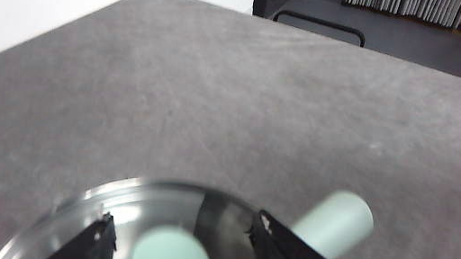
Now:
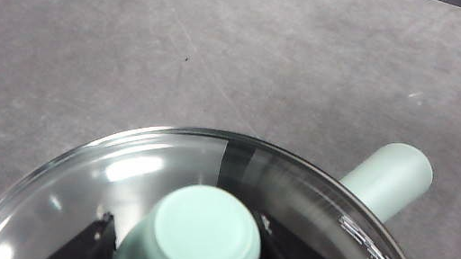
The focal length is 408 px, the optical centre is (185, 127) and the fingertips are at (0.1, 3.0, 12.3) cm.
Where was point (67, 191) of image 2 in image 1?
[64, 235]
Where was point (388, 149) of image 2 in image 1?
[335, 199]
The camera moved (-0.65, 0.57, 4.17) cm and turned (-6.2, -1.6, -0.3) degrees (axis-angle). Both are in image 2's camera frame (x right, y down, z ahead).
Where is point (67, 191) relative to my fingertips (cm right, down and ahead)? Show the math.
In image 1: (64, 235)
Lens distortion: small, but the point shifts too little to triangulate reliably
Estimated depth ≈ 16.9 cm
Right of the camera = (x − centre x) × depth ÷ focal length = (67 − 185) × 16.9 ÷ 408 = -4.9 cm
Down from the camera = (y − centre y) × depth ÷ focal length = (191 − 127) × 16.9 ÷ 408 = 2.7 cm
Offset = (right, down, depth) − fingertips = (-4.9, 2.7, 16.9) − (0.1, 3.0, 12.3) = (-5.0, -0.3, 4.6) cm
Between the fingers? no
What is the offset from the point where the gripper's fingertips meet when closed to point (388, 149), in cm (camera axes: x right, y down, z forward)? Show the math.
In image 1: (335, 199)
Lens distortion: small
Corrected for the turn = (335, 199) rotated by (6.2, 1.6, 0.3) degrees = (346, 155)
Shift in x = 346 − 388 = -42 px
Pixels from centre = 346 − 185 = 161 px
Depth = (focal length × move right − pixels from centre × move ahead) ÷ shift = (408 × (-0.65) − 161 × 4.17) ÷ (-42) = (-265.2 − 671.37) ÷ (-42) = -936.57 ÷ (-42) = 22.3 cm
Right of the camera = (x − centre x) × depth ÷ focal length = (388 − 185) × 22.3 ÷ 408 = 11.1 cm
Down from the camera = (y − centre y) × depth ÷ focal length = (149 − 127) × 22.3 ÷ 408 = 1.2 cm
Offset = (right, down, depth) − fingertips = (11.1, 1.2, 22.3) − (0.1, 3.0, 12.3) = (11.0, -1.8, 10.0) cm
Between the fingers? no
